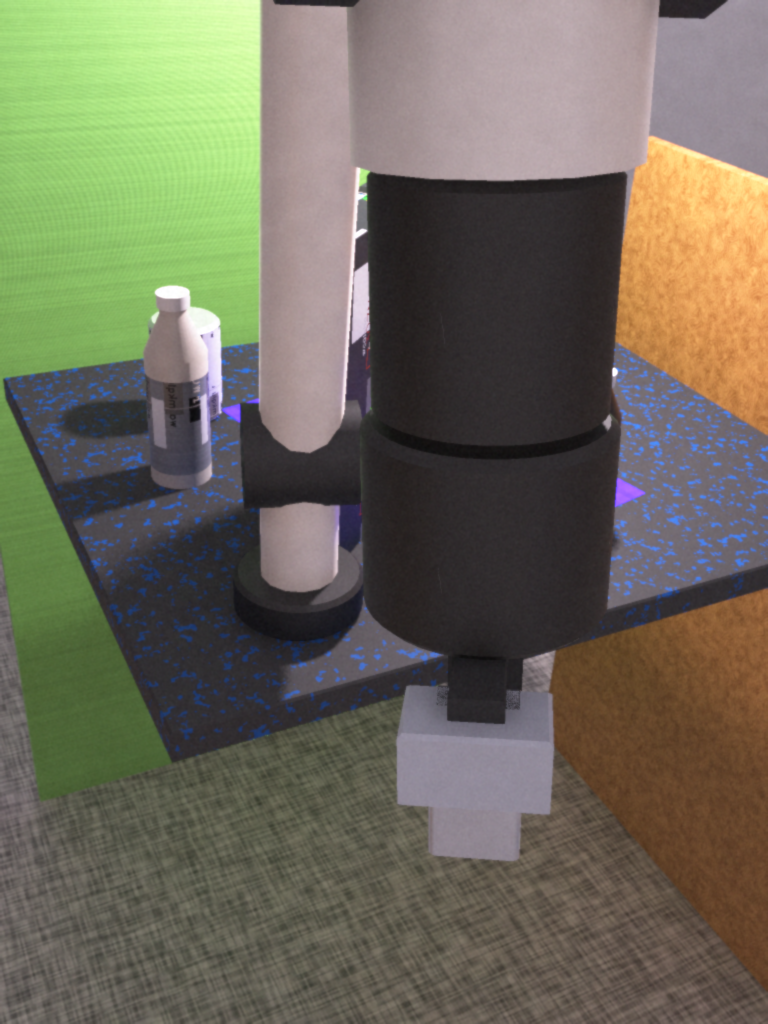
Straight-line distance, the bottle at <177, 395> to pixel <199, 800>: 1.1 meters.
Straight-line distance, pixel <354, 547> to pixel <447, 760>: 0.8 meters.
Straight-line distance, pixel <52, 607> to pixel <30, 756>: 0.4 meters.
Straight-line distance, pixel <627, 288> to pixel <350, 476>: 0.9 meters.
